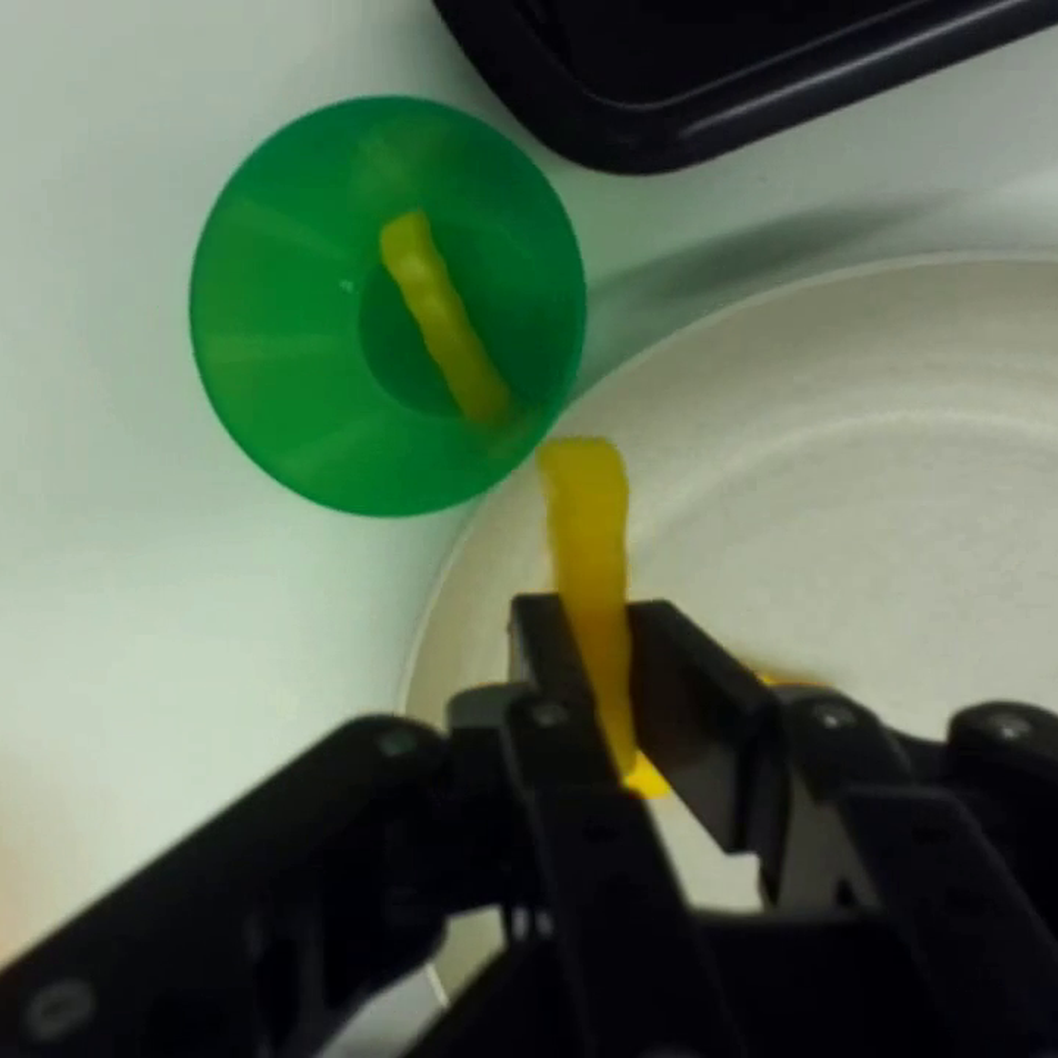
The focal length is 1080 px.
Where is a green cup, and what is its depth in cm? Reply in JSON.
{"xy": [276, 322], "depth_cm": 24.6}
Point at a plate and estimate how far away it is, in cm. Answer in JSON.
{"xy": [995, 573], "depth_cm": 25.5}
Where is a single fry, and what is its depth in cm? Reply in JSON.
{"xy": [589, 513], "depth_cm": 16.8}
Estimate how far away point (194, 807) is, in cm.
32.1
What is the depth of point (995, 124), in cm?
24.3
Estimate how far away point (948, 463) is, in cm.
25.3
